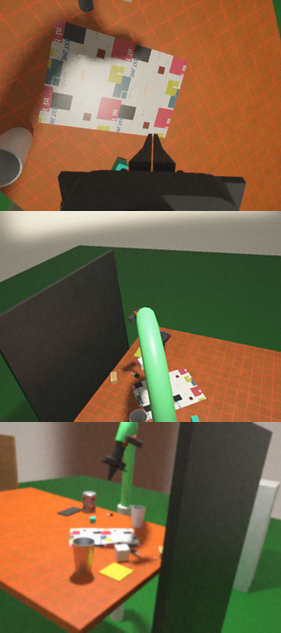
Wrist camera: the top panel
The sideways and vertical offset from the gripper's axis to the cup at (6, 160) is 27 centimeters left and 13 centimeters down.
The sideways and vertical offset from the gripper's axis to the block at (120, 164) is 8 centimeters left and 20 centimeters down.
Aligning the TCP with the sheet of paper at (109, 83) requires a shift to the left.
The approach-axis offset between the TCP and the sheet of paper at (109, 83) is 23 centimeters.
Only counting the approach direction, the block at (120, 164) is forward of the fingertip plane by 20 centimeters.
